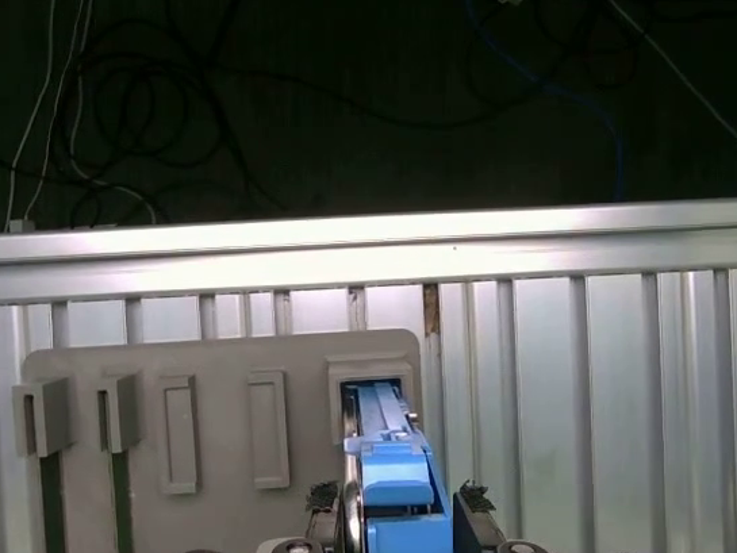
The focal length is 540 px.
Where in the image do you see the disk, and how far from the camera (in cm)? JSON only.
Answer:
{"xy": [403, 546], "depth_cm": 12.5}

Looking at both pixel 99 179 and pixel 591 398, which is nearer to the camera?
pixel 591 398

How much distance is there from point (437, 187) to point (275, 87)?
0.392m

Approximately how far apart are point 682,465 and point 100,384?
30.5 cm

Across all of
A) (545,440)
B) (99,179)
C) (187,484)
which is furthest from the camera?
(99,179)

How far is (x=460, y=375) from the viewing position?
11.26 inches

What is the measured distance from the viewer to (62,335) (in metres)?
0.278

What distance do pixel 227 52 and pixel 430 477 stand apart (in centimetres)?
113.7

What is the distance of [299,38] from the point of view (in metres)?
1.107

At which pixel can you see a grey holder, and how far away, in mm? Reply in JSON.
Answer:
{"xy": [214, 363], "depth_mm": 271}

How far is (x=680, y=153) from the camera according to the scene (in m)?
1.145

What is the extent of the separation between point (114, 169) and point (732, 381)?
1.122m

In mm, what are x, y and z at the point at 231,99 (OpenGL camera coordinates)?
(-281, 364, -1105)

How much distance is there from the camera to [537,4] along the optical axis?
1.131m

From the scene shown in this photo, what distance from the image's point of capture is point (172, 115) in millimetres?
1103

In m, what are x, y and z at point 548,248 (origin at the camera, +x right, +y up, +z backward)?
(0.096, 0.015, -0.290)

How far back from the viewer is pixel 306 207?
1.106 meters

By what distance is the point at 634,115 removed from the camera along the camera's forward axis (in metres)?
1.141

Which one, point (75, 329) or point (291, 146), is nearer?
point (75, 329)
